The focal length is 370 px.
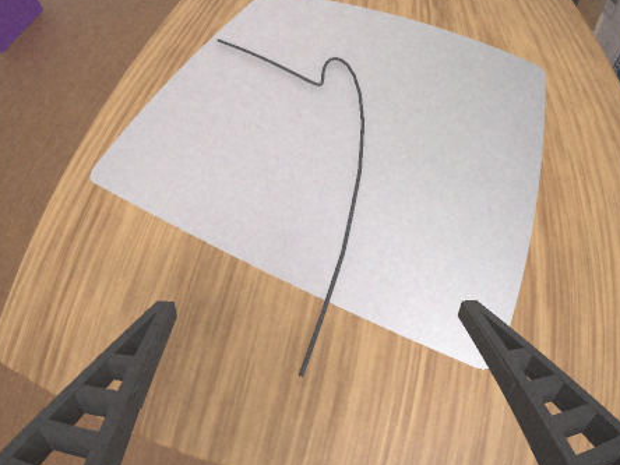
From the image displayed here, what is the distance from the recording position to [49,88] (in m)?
1.304

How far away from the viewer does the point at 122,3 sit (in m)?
1.603

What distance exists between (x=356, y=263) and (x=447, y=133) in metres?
0.139

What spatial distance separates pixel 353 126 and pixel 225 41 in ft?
0.616

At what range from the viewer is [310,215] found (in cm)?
25.7

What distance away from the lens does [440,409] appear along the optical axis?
19.6 centimetres

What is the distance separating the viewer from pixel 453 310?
0.222 m

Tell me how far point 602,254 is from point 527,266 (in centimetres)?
8.0

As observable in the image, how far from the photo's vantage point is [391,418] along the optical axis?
196 mm

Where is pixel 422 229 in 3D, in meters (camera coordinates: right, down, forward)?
(0.078, -0.002, 0.248)

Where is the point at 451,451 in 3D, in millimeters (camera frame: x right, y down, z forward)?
(88, 131, 184)

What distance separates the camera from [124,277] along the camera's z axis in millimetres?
242

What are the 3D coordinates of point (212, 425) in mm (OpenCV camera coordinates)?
(-57, 118, 197)

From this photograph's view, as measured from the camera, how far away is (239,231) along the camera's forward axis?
0.254m

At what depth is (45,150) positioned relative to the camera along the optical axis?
112.5cm

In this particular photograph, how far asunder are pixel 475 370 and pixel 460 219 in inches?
4.14
